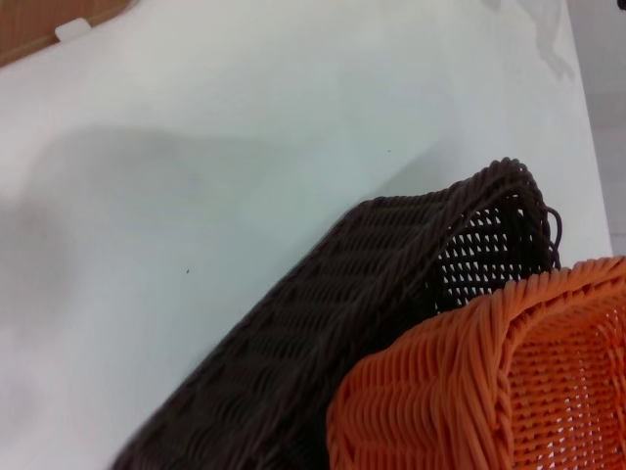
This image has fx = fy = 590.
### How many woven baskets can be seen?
Two

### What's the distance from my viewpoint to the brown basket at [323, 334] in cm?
24.9

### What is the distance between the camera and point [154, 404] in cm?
29.4

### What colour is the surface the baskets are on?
White

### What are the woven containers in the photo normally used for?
Holding or storing things

